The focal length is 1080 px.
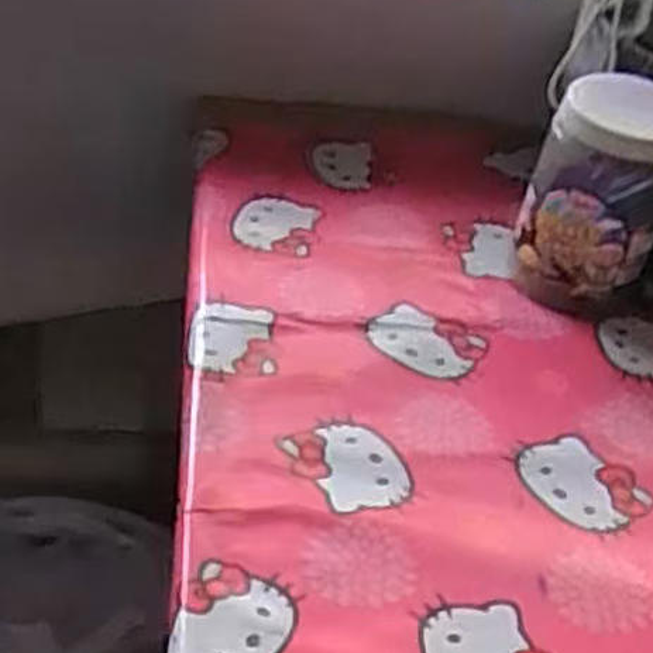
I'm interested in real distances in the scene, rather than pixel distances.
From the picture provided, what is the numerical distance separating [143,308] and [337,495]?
515 millimetres

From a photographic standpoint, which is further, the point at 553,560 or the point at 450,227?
the point at 450,227

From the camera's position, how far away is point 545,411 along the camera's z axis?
0.79 metres

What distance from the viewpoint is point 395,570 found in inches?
25.71

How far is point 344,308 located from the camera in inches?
32.50

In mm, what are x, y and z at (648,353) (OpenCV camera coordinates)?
(240, 21, 842)

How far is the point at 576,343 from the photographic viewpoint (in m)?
0.84

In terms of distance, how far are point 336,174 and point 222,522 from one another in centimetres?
42.0

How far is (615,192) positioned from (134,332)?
0.54 metres

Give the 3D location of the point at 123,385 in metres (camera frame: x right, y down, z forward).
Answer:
(-0.227, 0.066, 1.195)

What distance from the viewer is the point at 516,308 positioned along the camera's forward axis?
0.86 metres

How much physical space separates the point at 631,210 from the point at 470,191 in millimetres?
213

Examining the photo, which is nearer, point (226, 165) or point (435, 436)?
point (435, 436)

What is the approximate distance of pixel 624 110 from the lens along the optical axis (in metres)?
0.81

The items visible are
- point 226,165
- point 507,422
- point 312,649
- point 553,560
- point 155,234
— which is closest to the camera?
point 312,649

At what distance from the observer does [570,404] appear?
2.614ft

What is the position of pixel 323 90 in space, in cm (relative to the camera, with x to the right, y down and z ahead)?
(-0.4, -23.8, 112.8)

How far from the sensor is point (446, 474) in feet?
2.39

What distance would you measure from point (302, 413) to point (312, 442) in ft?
0.09

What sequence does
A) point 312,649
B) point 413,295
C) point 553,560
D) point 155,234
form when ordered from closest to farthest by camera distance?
1. point 312,649
2. point 553,560
3. point 413,295
4. point 155,234

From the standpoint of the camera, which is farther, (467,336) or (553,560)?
(467,336)

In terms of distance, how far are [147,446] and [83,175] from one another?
32.7 cm

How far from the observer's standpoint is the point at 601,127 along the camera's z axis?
81.1 centimetres
